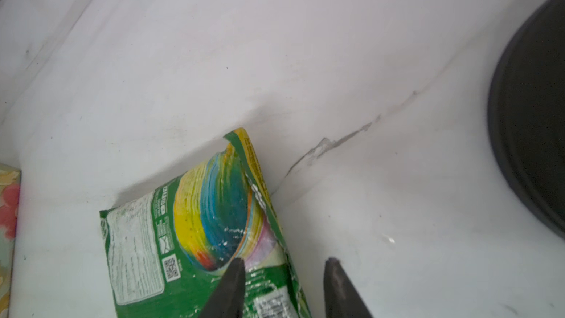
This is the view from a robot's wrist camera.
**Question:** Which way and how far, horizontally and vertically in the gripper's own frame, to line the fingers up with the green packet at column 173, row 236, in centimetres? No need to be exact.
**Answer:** 6 to the left, 2 down

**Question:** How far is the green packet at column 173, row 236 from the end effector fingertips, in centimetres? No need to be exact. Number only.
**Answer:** 7

